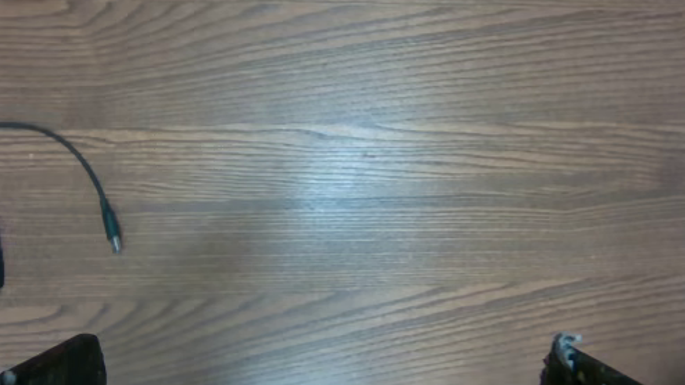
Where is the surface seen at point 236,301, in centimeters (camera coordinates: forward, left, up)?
(42.1, 10.1, -10.3)

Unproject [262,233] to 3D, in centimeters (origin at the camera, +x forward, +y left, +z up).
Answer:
(42.8, 7.6, -3.9)

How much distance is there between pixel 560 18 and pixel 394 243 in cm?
29.7

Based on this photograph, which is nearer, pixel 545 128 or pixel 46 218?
pixel 46 218

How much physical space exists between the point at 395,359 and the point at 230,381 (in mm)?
160

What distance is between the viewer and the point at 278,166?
434mm

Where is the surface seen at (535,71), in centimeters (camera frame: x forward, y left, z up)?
(47.7, -20.1, 12.6)

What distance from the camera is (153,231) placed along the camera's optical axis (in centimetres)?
41.4

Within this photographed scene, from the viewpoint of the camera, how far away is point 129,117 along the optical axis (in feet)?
1.37

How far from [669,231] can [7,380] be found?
1.908 ft

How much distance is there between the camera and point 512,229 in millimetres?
464

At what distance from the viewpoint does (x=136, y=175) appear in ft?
1.36

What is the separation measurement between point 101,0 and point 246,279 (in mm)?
297

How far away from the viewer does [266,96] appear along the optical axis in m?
0.44

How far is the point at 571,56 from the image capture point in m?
0.48

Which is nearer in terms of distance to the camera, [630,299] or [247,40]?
[247,40]

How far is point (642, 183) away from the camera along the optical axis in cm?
48.7

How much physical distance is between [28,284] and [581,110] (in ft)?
1.87

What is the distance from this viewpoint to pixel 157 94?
0.42 m

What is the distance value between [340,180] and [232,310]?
0.16m

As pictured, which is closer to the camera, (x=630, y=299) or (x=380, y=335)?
(x=380, y=335)
